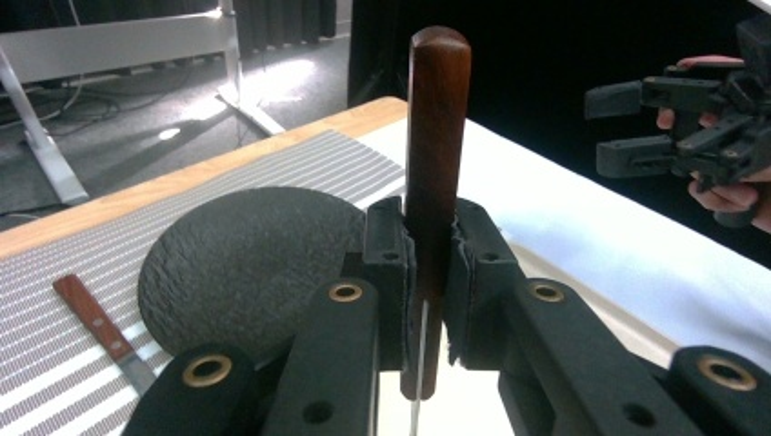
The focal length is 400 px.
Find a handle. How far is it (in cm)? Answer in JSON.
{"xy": [440, 49], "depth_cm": 7.6}
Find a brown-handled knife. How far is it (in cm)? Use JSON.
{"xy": [71, 289], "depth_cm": 30.9}
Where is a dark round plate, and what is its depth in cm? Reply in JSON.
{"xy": [239, 262], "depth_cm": 35.0}
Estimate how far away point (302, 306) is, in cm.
32.4
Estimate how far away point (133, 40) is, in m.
1.422
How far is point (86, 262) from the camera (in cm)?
34.4
